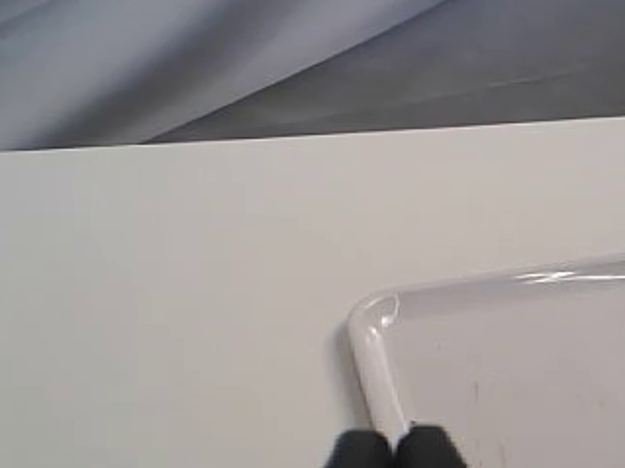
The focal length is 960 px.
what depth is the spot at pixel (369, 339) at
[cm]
about 44.8 cm
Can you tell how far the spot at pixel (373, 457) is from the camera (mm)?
about 106 mm
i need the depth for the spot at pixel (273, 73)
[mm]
about 795 mm
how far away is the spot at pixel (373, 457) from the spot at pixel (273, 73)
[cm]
about 70.8 cm
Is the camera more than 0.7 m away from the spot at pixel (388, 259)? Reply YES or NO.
NO
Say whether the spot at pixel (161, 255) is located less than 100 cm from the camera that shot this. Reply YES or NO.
YES
